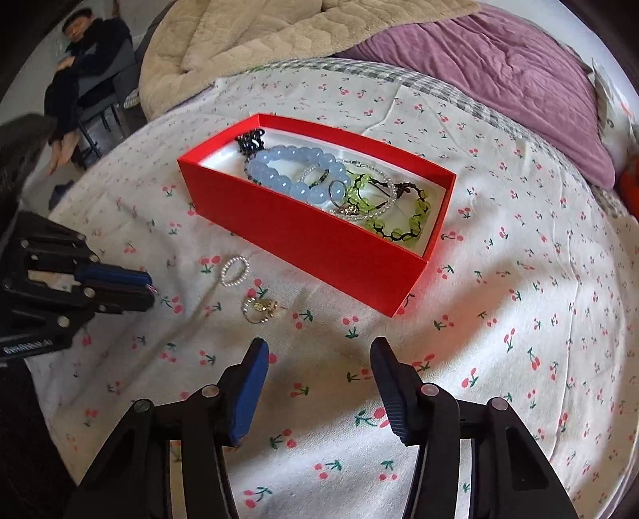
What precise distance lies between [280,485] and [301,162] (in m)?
0.205

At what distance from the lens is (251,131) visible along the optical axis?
0.553 feet

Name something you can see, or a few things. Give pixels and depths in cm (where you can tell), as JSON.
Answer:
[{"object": "gold ring", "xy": [260, 309]}, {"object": "beige blanket", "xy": [248, 43]}, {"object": "cherry-print sheet", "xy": [519, 319], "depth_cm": 12.8}, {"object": "chair", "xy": [97, 90]}]

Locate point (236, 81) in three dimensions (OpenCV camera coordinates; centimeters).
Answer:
(-17.7, -42.0, 37.0)

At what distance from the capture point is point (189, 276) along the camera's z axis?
158mm

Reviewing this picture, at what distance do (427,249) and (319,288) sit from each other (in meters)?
0.070

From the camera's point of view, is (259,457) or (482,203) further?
(482,203)

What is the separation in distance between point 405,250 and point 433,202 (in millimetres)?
68

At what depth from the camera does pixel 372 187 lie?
6.00 inches

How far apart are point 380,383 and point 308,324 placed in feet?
0.194

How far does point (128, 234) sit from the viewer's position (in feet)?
0.565

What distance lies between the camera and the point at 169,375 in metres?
0.121

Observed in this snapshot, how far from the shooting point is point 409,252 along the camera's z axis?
9.9 centimetres

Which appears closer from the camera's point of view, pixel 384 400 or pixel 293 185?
pixel 384 400

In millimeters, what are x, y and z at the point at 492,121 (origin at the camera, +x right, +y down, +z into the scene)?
(280, -260, 262)

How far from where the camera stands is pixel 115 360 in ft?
0.392

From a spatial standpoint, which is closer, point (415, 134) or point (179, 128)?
point (415, 134)

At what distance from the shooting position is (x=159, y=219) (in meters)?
0.172
